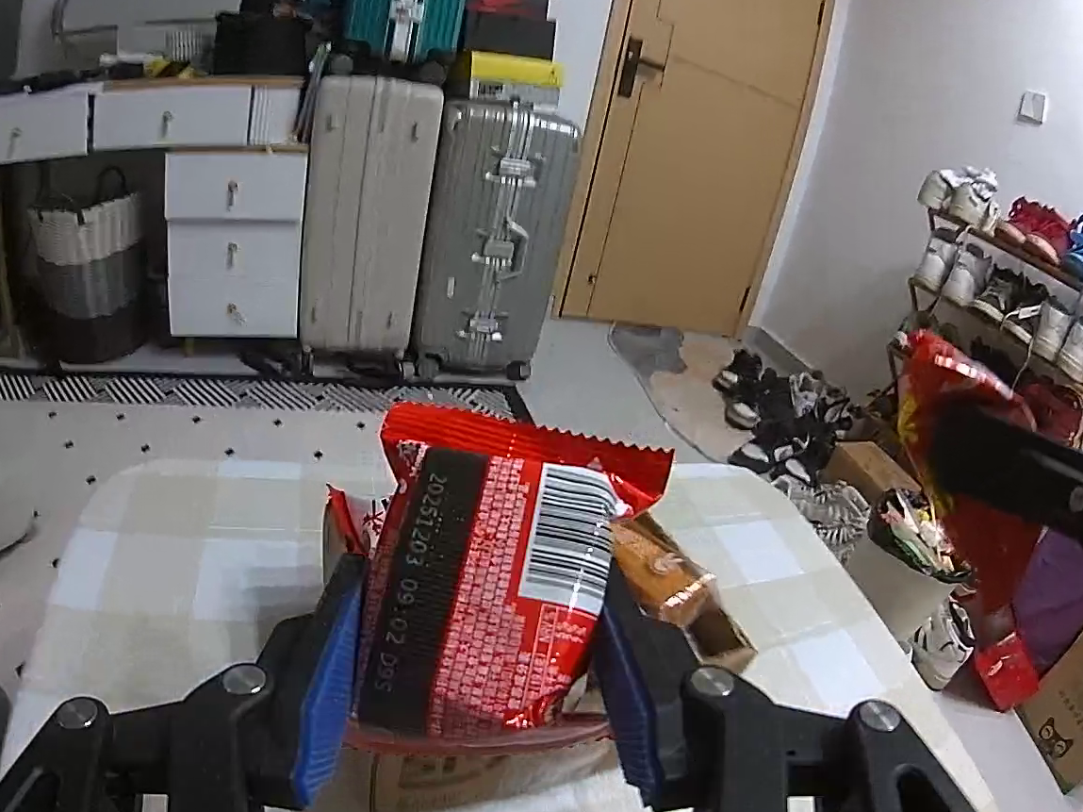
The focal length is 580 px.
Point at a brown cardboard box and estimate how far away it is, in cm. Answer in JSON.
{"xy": [860, 464], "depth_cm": 169.2}
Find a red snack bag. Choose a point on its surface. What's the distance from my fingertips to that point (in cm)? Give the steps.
Where the fingertips would meet: at (484, 576), depth ≈ 13.1 cm
Red snack bag: at (493, 554), depth ≈ 10.9 cm
Forward = object depth − fingertip depth = 10.9 − 13.1 = -2.2 cm
Right of the fingertips ≈ 0.2 cm
Down from the fingertips ≈ -1.0 cm
Straight-line distance = √(forward² + right² + down²) = √((-2.2)² + 0.2² + (-1.0)²) = 2.4 cm
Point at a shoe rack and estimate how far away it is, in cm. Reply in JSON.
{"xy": [922, 298], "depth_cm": 187.0}
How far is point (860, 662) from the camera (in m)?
0.488
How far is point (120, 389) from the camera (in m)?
1.586
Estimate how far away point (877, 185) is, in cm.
233.9
